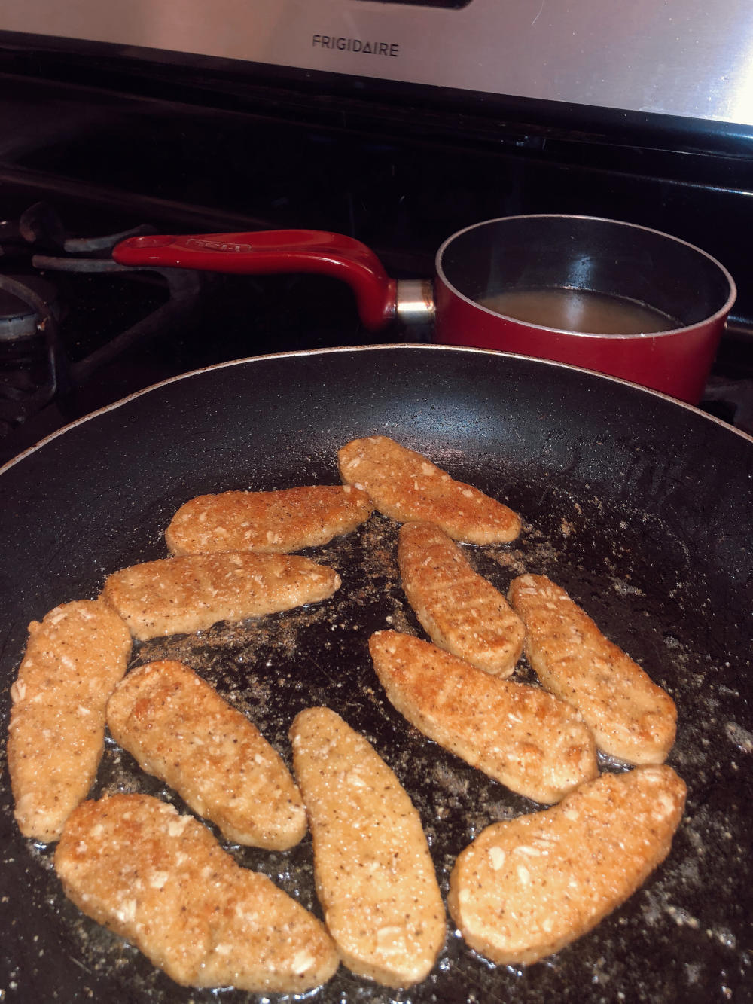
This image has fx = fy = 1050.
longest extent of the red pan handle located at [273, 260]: 145 mm
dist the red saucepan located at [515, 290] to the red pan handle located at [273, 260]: 135 mm
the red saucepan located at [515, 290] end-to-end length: 321 mm
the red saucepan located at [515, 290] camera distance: 580 mm
